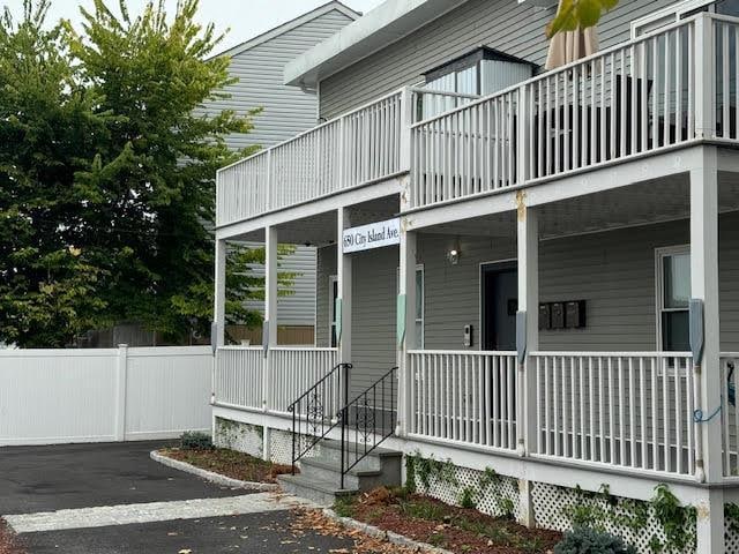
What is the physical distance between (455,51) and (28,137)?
11.1m

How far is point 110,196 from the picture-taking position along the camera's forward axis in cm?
2308

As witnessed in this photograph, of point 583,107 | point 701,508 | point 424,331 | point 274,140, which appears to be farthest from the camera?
point 274,140

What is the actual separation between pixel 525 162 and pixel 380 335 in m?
8.07

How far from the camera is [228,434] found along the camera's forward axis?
59.1 feet

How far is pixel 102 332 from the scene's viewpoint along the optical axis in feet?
90.7

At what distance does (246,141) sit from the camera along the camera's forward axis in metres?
29.8

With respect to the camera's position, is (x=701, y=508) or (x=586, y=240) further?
(x=586, y=240)

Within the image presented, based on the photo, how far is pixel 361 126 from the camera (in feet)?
45.4

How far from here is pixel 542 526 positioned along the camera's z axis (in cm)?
1004

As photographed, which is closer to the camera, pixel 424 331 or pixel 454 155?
pixel 454 155

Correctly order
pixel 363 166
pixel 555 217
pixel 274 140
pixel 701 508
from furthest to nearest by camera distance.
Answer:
pixel 274 140 → pixel 363 166 → pixel 555 217 → pixel 701 508

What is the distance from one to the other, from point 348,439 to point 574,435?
4.50 meters

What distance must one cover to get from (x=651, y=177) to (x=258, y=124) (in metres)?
22.3

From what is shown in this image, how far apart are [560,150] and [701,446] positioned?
3828 millimetres

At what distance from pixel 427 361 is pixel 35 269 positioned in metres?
13.5

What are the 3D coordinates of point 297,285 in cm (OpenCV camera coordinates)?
(-218, 26, 3058)

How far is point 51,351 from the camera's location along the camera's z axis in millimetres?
20203

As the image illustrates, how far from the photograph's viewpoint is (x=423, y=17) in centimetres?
1650

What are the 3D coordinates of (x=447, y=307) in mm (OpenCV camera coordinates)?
(1224, 480, 15891)

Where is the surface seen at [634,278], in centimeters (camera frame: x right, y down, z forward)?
(318, 2, 1213)

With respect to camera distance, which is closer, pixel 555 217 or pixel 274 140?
pixel 555 217

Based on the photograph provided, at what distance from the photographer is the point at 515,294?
563 inches
